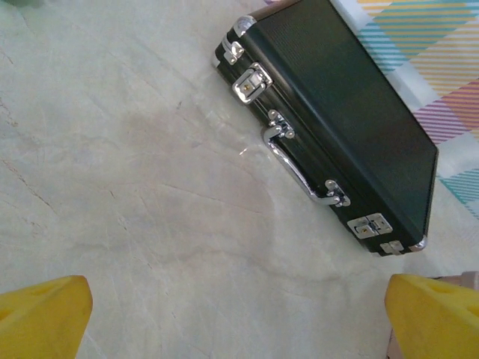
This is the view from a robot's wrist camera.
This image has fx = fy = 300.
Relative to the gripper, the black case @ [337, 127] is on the right.
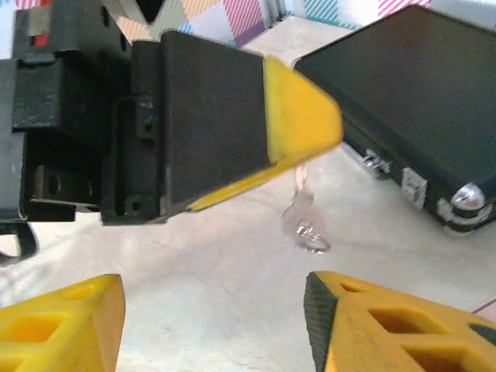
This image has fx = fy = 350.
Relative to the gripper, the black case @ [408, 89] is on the right.
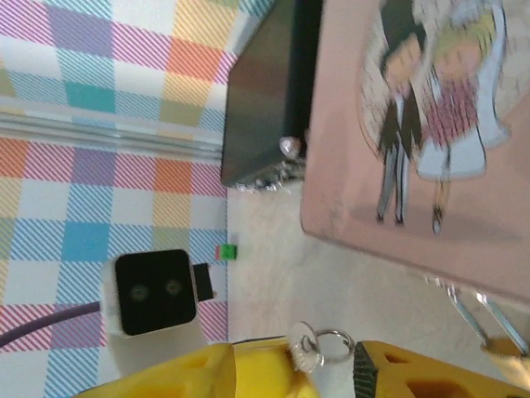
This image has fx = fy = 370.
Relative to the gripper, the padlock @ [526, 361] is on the right.
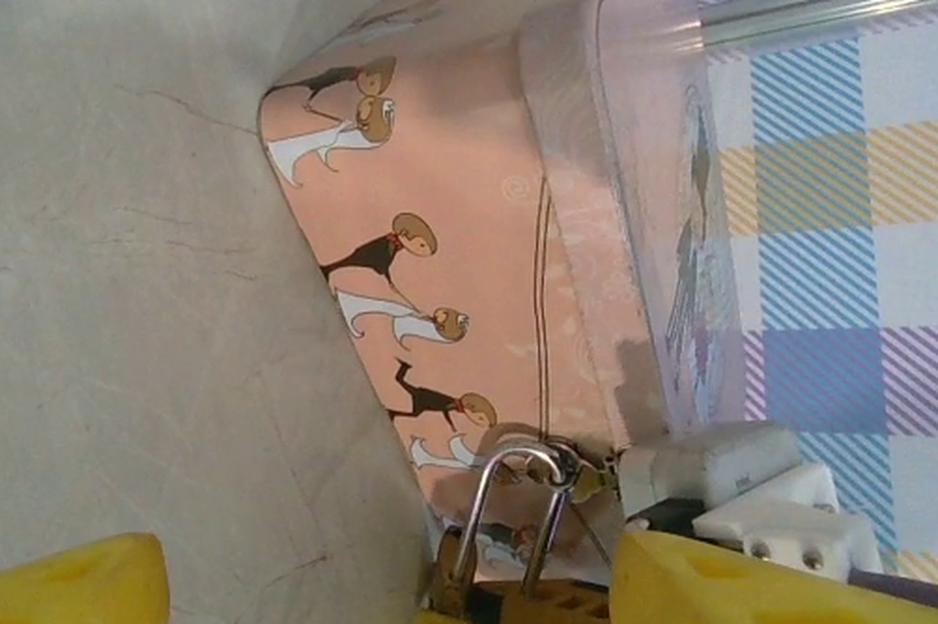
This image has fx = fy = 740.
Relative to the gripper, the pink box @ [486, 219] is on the right.
